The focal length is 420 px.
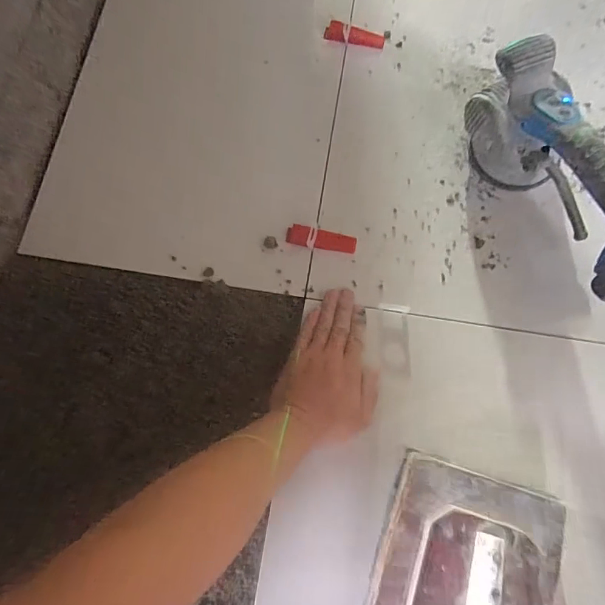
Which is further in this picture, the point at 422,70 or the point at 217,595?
the point at 422,70

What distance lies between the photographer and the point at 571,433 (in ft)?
1.500

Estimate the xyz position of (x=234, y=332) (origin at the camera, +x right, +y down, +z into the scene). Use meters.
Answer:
(-0.081, 0.036, 0.495)

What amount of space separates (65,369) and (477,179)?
551mm

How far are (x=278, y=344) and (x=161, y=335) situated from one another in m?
0.138

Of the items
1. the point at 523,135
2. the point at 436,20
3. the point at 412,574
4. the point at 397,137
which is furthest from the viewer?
the point at 436,20

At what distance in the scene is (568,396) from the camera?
465mm

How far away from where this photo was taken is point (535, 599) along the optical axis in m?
0.372

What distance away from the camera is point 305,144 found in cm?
56.7

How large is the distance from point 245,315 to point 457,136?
0.367m

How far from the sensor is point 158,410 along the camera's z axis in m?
0.465

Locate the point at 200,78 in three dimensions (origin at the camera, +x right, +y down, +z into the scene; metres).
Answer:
(-0.149, -0.329, 0.609)

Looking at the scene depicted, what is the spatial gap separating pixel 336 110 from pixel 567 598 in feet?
2.048

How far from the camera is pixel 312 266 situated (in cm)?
51.1

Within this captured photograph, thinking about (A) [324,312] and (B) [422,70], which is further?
(B) [422,70]

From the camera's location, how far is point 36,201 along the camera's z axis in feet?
1.741

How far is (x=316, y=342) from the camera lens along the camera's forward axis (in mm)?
461

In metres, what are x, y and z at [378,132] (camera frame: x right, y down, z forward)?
(0.101, -0.227, 0.554)

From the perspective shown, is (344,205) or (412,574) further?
(344,205)

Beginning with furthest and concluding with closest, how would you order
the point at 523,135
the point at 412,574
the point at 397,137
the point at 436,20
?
the point at 436,20, the point at 397,137, the point at 523,135, the point at 412,574

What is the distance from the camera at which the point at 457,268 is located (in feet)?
1.661

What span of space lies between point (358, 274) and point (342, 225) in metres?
0.069

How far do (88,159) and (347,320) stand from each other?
404 millimetres
